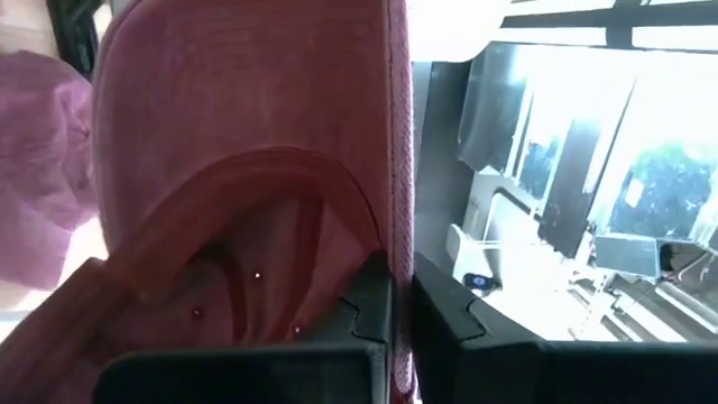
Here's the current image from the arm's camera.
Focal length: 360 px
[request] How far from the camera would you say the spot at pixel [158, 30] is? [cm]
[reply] 14.0 cm
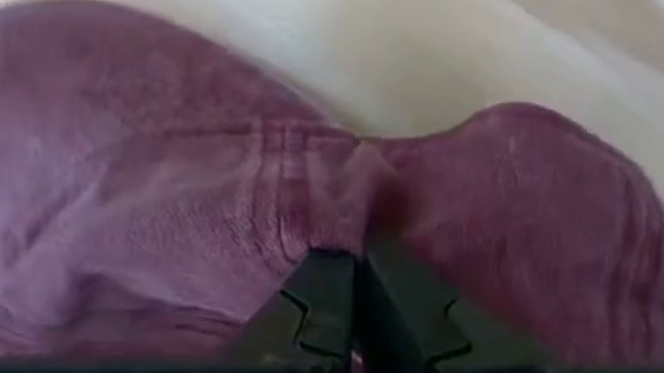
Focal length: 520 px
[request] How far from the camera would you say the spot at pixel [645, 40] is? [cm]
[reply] 17.1 cm
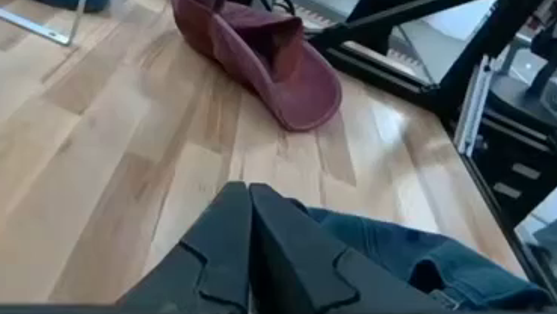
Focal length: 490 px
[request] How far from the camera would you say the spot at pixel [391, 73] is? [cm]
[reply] 83.1 cm
